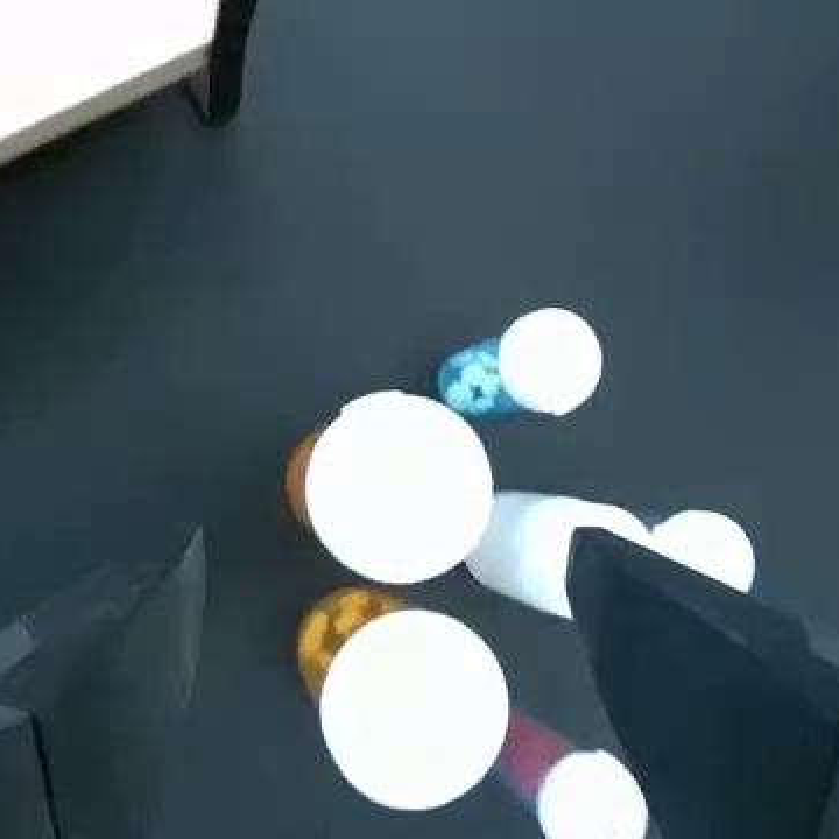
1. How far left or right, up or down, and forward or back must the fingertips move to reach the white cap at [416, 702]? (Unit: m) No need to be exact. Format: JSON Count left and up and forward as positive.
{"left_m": -0.01, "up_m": -0.07, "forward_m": 0.06}
